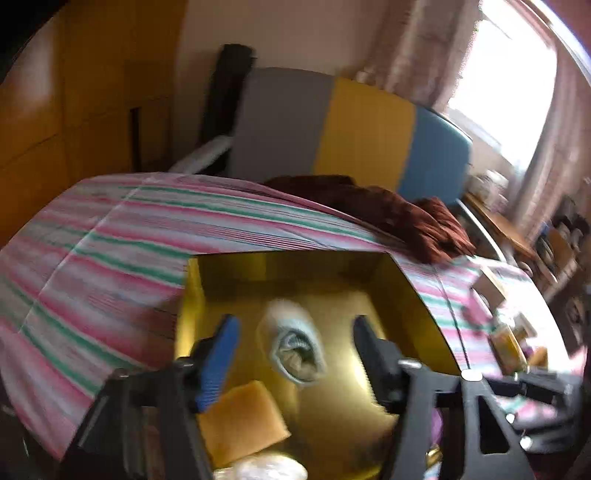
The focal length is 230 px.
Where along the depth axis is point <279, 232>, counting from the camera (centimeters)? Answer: Depth: 39.1 centimeters.
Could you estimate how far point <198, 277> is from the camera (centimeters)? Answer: Estimated at 26.1 centimeters.
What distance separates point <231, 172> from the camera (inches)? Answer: The depth is 37.0 inches.
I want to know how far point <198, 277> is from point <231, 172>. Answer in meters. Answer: ~0.808 meters
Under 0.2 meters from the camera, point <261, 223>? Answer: no
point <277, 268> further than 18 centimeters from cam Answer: yes
